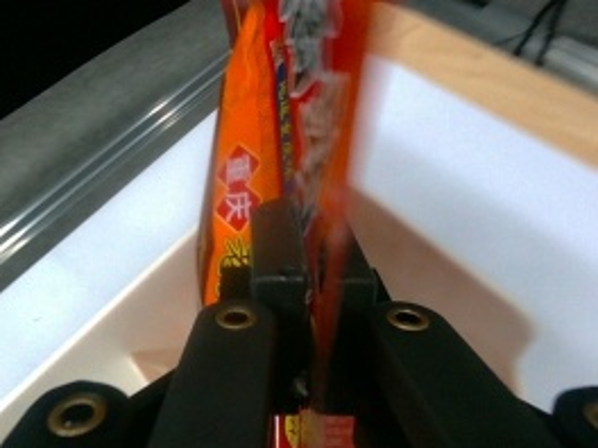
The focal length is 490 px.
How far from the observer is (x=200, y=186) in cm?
32.5

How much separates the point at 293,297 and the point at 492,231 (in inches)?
9.52

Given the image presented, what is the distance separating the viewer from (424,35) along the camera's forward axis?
39.7cm

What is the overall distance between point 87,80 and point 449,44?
1.156 metres

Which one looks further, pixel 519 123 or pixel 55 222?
pixel 55 222

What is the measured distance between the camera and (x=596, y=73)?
1094mm

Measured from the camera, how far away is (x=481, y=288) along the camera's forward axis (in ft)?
0.621

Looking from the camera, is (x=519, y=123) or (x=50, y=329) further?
(x=519, y=123)

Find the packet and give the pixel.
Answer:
[291,84]

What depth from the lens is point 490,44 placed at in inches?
46.18

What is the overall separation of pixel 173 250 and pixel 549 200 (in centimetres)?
22.1

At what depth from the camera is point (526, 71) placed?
1.216 ft

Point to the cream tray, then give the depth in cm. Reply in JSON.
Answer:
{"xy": [105, 333], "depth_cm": 20.0}

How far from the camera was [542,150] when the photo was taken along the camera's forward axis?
1.040ft

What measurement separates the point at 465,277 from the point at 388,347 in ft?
0.439

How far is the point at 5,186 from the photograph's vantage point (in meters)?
1.155

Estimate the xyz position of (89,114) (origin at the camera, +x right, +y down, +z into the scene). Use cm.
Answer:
(-54.9, -28.9, 123.4)

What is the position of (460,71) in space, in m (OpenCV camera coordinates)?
(0.118, -0.113, 0.376)

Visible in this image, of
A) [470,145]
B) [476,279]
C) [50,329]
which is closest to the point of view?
[476,279]
